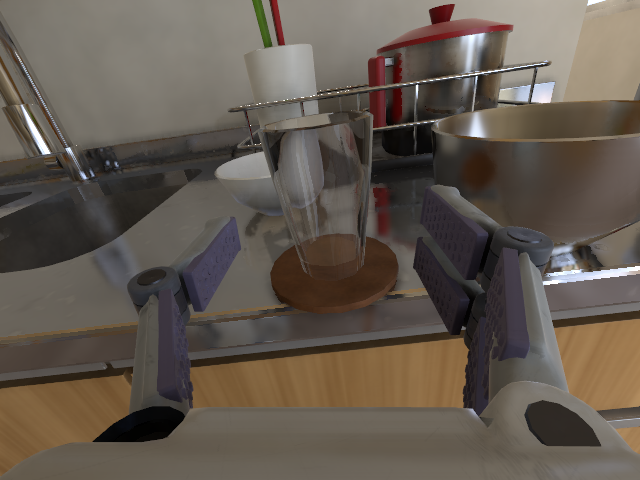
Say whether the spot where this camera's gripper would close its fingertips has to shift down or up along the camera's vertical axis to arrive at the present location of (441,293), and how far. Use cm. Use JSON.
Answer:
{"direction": "down", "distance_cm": 2.0}

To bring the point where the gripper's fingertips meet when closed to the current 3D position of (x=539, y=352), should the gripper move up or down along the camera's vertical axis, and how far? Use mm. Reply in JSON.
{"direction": "down", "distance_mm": 19}

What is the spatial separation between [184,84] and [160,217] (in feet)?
1.493

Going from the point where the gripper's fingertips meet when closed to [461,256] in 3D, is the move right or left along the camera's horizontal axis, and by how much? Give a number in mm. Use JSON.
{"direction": "right", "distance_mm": 45}

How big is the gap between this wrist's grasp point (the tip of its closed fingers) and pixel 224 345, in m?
0.123

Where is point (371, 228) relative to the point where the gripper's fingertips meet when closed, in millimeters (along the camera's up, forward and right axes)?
(12, 135, 45)

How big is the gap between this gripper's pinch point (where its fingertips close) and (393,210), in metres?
0.182

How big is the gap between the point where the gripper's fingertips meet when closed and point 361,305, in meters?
0.063

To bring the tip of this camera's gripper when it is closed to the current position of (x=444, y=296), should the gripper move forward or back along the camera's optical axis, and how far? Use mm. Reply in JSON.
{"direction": "back", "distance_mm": 19}

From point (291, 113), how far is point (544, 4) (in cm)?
64.5

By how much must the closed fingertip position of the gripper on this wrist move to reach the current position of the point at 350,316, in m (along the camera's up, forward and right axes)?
(-0.050, 0.058, 0.017)

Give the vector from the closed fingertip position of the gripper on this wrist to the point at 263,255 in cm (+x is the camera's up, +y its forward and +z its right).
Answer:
(-1.3, 11.8, -5.3)

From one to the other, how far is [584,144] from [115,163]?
89.7 centimetres

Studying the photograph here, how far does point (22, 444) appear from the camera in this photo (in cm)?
29.1

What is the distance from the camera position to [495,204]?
17.1cm

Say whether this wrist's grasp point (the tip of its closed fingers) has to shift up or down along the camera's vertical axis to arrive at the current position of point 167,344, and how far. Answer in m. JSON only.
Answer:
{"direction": "down", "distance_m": 0.025}

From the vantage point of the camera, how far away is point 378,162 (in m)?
0.408

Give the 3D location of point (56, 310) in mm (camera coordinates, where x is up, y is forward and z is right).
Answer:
(-54, 216, -202)

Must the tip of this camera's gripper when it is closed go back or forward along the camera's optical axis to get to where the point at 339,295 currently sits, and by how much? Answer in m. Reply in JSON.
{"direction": "forward", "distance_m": 0.049}

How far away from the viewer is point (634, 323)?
22.7 centimetres
